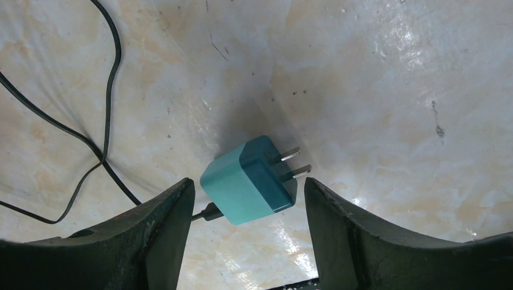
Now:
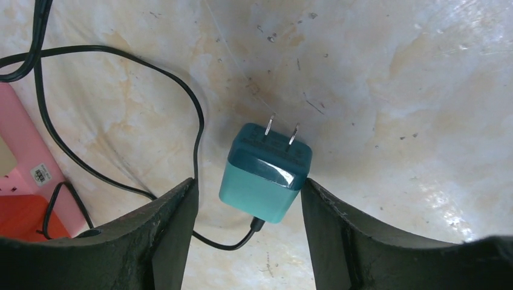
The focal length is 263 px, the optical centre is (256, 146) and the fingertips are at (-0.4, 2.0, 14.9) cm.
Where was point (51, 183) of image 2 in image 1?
out of view
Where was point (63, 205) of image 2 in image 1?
out of view
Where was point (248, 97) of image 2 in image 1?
[158, 32]
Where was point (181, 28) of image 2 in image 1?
out of view
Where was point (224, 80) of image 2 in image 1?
[135, 10]
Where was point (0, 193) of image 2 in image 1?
out of view
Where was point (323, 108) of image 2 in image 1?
[227, 54]
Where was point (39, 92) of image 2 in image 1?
out of view
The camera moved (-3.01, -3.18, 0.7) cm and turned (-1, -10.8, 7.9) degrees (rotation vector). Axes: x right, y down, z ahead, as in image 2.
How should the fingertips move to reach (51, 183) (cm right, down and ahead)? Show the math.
Same point in image 1: out of view, so can't triangulate
Depth by eye ≈ 21.4 cm
Right of the camera ≈ -17.0 cm
Down from the camera ≈ 3.1 cm
From the fingertips = (right, down, depth) - fingertips = (-17.0, 3.1, 21.4) - (-0.4, 2.0, 14.9) = (-16.6, 1.1, 6.5) cm
Would the fingertips close on that exact spot? no
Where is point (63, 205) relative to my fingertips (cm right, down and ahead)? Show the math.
Same point in image 1: out of view, so can't triangulate
Depth by eye ≈ 22.2 cm
Right of the camera ≈ -16.6 cm
Down from the camera ≈ 5.1 cm
From the fingertips = (right, down, depth) - fingertips = (-16.6, 5.1, 22.2) - (-0.4, 2.0, 14.9) = (-16.2, 3.1, 7.3) cm
Would the fingertips close on that exact spot? no
